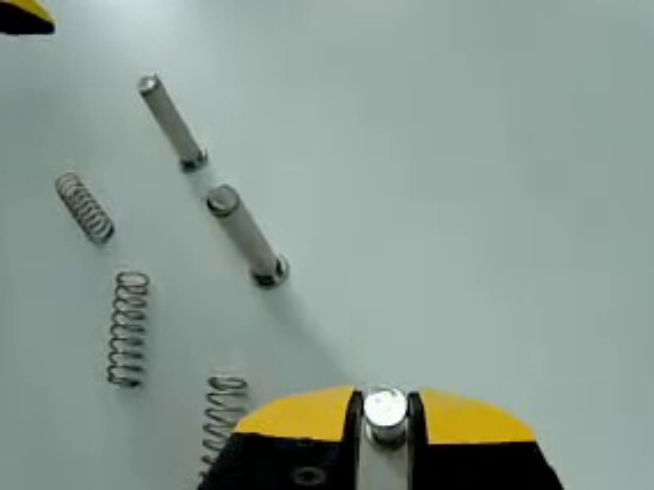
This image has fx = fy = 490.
Seen from the camera, the point at <556, 129> lies at a depth of 222 millimetres.
Looking at the point at <652, 477> and the point at <113, 369>, what sits nearer the lens is the point at <652, 477>.
Along the camera's viewing axis, the point at <171, 125> is 224 millimetres out.
In camera coordinates, the point at <40, 189> has a depth of 271 millimetres.
The point at <470, 42> sits 264 millimetres from the camera.
In camera coordinates, the point at <238, 79> has a depth of 282 millimetres.
The actual distance between the point at <238, 79> and the point at <470, 42> is close to 144 millimetres.
The point at <652, 477> and the point at <113, 369> sit about 225 millimetres from each other.
